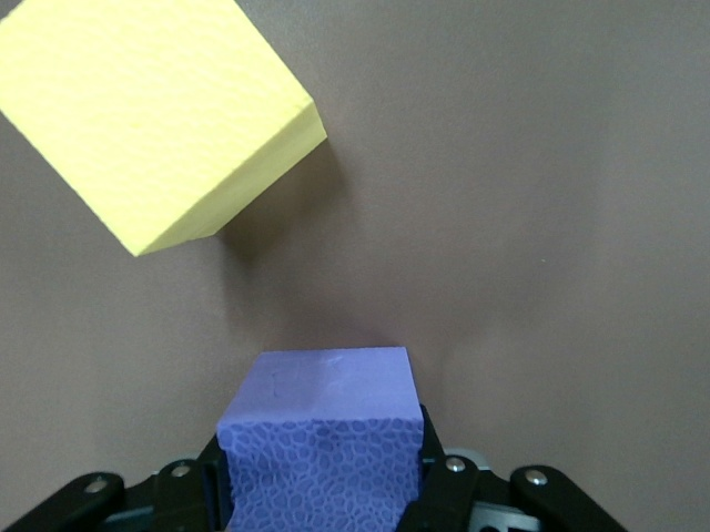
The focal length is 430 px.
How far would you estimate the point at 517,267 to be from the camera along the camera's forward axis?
175 millimetres

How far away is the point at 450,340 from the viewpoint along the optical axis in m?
0.181

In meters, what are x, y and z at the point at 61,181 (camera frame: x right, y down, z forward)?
(-0.116, -0.034, 0.167)

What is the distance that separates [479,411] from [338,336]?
71 millimetres

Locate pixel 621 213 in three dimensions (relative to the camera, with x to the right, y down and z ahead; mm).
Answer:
(106, -22, 172)

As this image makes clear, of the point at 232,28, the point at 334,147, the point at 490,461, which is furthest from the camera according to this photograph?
the point at 490,461

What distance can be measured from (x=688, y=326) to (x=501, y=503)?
0.134 meters

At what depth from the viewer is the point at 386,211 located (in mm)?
171

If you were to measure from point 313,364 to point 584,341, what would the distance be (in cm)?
11.5

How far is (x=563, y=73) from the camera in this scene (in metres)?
0.162

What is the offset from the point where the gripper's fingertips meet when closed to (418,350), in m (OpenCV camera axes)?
(0.037, -0.025, 0.018)

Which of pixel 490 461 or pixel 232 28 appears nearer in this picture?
pixel 232 28

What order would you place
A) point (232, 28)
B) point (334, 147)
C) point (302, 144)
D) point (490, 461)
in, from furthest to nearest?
1. point (490, 461)
2. point (334, 147)
3. point (302, 144)
4. point (232, 28)

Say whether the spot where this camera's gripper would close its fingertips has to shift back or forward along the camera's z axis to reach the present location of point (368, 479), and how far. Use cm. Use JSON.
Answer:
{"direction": "back", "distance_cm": 4.3}

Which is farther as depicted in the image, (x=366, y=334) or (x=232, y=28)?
(x=366, y=334)

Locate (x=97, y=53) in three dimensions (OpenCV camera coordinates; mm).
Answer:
(-62, -51, 100)

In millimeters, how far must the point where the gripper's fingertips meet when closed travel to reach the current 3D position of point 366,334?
39

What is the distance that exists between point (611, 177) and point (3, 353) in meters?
0.259

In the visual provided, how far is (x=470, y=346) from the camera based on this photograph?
18.2 cm

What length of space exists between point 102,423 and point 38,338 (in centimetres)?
4.5

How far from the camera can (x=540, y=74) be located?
0.162 metres

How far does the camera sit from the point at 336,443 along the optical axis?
12.0 centimetres

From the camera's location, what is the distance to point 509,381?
0.185 meters

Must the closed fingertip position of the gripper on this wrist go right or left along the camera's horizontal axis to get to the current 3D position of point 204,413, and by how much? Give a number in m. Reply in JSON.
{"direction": "left", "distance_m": 0.055}

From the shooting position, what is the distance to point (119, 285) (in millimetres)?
174

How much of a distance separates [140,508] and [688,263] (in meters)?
0.212

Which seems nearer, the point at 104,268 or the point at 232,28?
the point at 232,28
